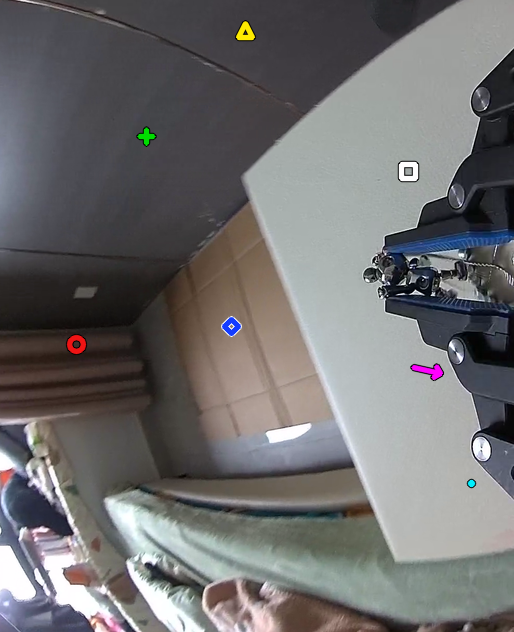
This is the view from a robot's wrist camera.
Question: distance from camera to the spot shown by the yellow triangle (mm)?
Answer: 407 millimetres

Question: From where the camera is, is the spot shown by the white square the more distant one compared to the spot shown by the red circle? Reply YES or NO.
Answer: NO

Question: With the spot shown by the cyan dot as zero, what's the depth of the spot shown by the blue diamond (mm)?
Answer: 885 millimetres

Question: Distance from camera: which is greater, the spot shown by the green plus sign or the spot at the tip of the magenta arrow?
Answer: The spot shown by the green plus sign

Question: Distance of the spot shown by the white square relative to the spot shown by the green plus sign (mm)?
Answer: 611 millimetres

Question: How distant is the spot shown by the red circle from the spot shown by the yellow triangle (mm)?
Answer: 1430 millimetres

